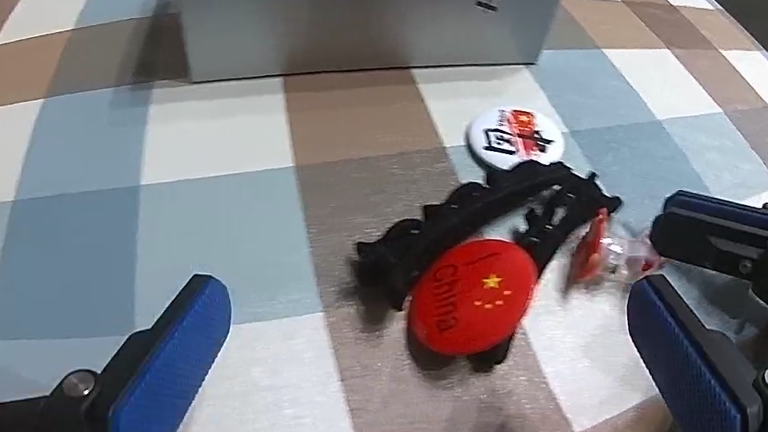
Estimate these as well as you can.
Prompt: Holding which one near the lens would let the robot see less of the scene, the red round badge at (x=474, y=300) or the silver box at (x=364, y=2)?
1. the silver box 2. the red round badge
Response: 1. the silver box

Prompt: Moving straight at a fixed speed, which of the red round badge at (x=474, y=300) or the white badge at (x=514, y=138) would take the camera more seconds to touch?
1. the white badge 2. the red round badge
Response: 1. the white badge

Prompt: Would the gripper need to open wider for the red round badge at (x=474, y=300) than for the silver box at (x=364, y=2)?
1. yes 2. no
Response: 2. no

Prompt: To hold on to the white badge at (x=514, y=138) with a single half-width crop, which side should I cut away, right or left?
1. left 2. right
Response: 1. left

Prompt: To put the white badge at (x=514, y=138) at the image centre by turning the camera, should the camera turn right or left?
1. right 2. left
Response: 1. right

